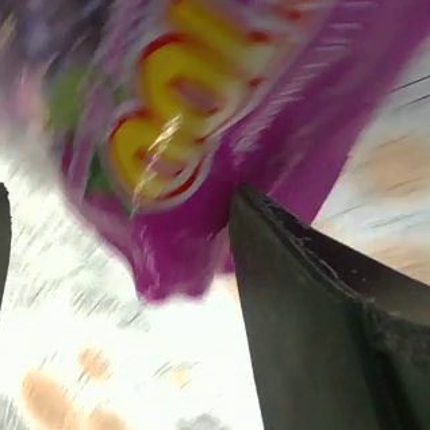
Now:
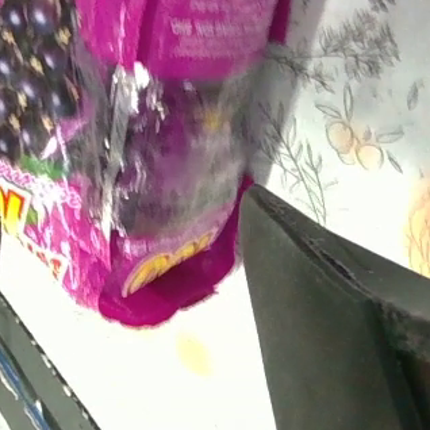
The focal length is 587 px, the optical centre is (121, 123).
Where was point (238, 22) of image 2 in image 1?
moved
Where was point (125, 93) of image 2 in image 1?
moved
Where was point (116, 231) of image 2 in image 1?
moved
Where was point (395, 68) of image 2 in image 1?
hidden
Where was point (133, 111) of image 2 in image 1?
moved
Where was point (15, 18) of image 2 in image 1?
moved
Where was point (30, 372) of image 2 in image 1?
out of view
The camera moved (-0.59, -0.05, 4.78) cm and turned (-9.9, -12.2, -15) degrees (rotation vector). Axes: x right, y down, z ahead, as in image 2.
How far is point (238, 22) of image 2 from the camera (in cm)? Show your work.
Same point in image 1: it moved, so can't triangulate
Depth by eye ≈ 15.1 cm
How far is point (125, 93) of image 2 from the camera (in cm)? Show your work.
Same point in image 1: it moved, so can't triangulate
Depth by eye ≈ 15.0 cm
